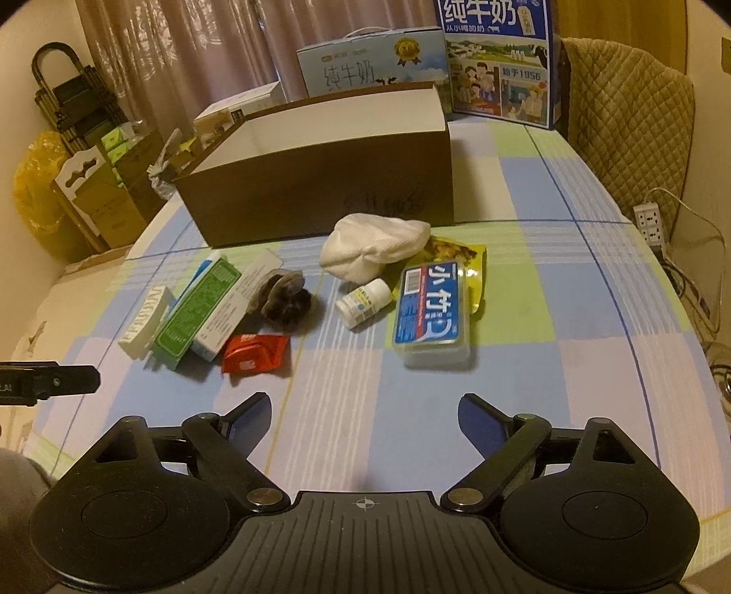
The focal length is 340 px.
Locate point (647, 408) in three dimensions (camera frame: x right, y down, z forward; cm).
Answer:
(22.5, 7.4, 19.6)

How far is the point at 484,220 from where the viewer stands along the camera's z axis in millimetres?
380

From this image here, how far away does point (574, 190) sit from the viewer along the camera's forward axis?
0.39 m

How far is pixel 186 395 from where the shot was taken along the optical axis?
11.57 inches

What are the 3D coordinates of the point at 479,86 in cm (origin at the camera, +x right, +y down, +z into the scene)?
(22.7, -46.1, 54.4)

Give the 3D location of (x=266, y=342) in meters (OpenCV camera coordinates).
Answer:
(-0.088, 0.023, 0.294)

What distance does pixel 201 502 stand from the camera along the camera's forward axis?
0.05 metres

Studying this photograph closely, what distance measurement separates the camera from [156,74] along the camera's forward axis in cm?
119.1

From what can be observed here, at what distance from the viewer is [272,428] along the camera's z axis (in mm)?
258

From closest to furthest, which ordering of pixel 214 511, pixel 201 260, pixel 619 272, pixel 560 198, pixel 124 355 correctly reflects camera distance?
pixel 214 511, pixel 619 272, pixel 124 355, pixel 560 198, pixel 201 260

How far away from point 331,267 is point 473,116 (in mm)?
543

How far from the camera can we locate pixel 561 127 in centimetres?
58.5

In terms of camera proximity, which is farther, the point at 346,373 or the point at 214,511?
the point at 346,373

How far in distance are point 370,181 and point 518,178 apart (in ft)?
0.77

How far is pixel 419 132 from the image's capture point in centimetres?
29.9

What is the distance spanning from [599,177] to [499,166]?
417 millimetres

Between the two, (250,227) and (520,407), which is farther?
(250,227)

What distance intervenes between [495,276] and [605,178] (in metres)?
0.63

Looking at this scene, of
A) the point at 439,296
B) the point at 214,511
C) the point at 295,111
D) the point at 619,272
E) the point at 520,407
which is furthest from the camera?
the point at 295,111

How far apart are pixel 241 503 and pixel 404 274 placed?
25.6 cm

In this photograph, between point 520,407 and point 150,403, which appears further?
point 150,403

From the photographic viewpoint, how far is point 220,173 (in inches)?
13.98

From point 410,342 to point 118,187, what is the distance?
1.28 m
